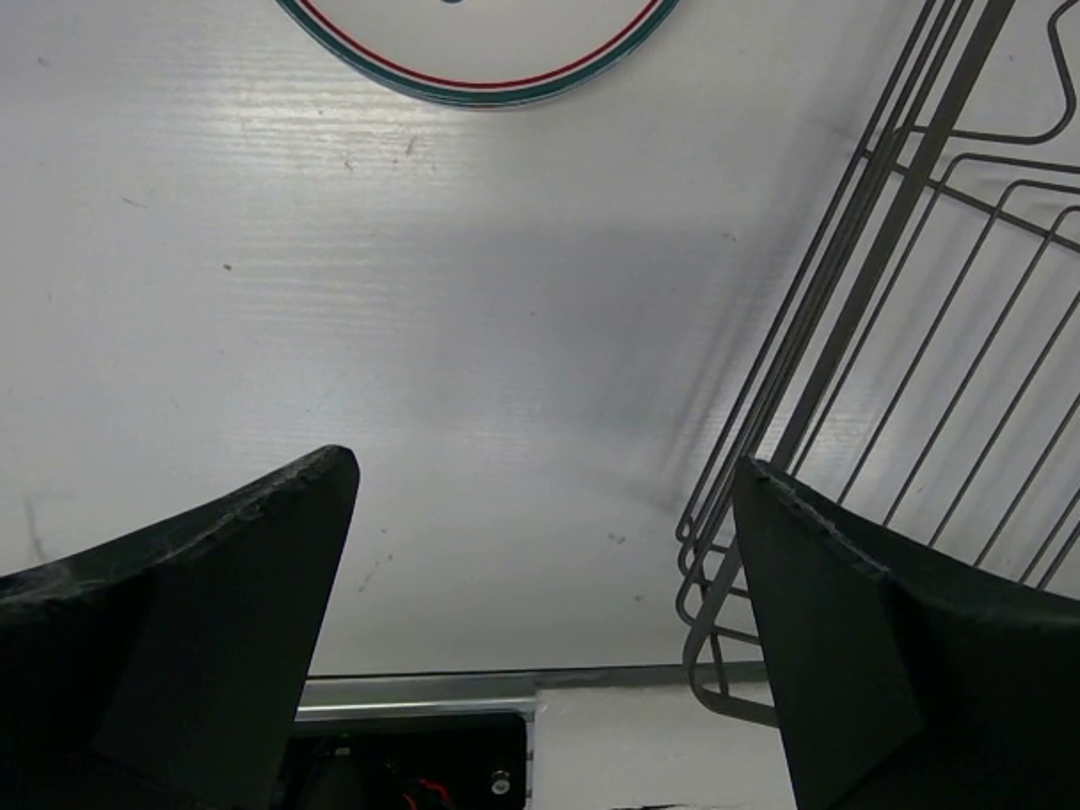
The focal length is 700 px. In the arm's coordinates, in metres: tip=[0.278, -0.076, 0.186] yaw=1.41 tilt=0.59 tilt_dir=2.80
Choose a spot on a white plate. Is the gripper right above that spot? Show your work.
White plate: at (420, 23)
Going straight down, the gripper lands at: (512, 313)
Offset right in the picture ≈ -0.033 m
Offset up in the picture ≈ 0.113 m
Picture right, in the arm's axes = (cos(yaw), sin(yaw)) = (cos(1.41), sin(1.41)) = (0.160, 0.987)
Picture up, in the arm's axes = (-sin(yaw), cos(yaw)) = (-0.987, 0.160)
Move = offset right * picture right + offset up * picture up = -0.033 * (0.160, 0.987) + 0.113 * (-0.987, 0.160) = (-0.117, -0.014) m
Target = tip + move = (0.278, -0.076) + (-0.117, -0.014) = (0.161, -0.090) m
Length of the move = sqrt((-0.117)^2 + (-0.014)^2) = 0.118 m
Lined up (within 0.02 m)? 0.118 >= 0.02, so no
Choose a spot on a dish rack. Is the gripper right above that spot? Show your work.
Dish rack: at (942, 379)
Going straight down, the gripper lands at: (512, 313)
Offset right in the picture ≈ 0.213 m
Offset up in the picture ≈ -0.036 m
Picture right, in the arm's axes = (cos(yaw), sin(yaw)) = (cos(1.41), sin(1.41)) = (0.160, 0.987)
Picture up, in the arm's axes = (-sin(yaw), cos(yaw)) = (-0.987, 0.160)
Move = offset right * picture right + offset up * picture up = 0.213 * (0.160, 0.987) + (-0.036) * (-0.987, 0.160) = (0.070, 0.204) m
Target = tip + move = (0.278, -0.076) + (0.070, 0.204) = (0.348, 0.128) m
Length of the move = sqrt(0.070^2 + 0.204^2) = 0.216 m
Lined up (within 0.02 m)? 0.216 >= 0.02, so no
